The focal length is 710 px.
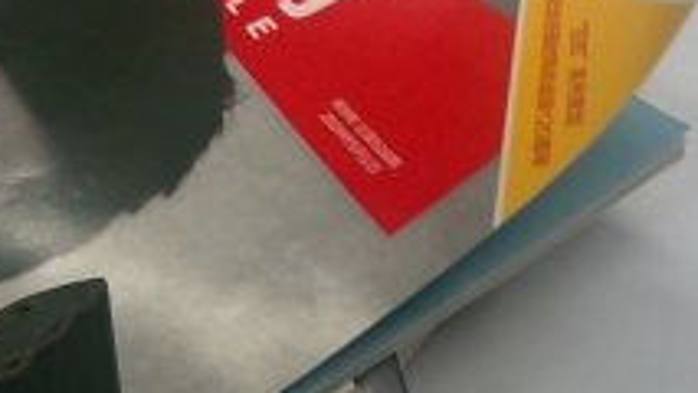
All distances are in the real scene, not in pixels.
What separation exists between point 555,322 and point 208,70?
92 mm

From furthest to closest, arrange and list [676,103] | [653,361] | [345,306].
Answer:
[676,103]
[653,361]
[345,306]

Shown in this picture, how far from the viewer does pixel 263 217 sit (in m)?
0.14

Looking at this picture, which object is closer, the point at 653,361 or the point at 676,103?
the point at 653,361

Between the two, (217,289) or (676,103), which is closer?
(217,289)

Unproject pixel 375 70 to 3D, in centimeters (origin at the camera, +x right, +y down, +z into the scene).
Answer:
(0.6, -2.6, 15.2)

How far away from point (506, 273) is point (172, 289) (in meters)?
0.06

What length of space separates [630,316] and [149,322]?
0.10 meters

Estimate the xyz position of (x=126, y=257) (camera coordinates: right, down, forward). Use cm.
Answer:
(-4.1, 1.1, 13.2)

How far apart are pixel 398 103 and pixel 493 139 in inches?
0.83

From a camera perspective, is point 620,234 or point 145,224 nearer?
point 145,224

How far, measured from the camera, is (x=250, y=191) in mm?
138

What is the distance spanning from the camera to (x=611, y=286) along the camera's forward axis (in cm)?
15.7

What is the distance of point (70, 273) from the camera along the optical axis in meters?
0.12

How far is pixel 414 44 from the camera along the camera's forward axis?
0.16 meters

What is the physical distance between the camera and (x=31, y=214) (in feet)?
0.45

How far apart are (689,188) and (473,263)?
72 mm

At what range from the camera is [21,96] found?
0.502ft

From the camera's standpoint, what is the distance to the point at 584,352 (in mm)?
148

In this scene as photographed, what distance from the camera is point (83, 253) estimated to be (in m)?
0.13

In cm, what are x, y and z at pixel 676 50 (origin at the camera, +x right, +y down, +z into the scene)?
(9.0, -4.0, 19.5)

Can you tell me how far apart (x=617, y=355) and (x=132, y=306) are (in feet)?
0.33

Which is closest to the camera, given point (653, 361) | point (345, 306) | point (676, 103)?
point (345, 306)
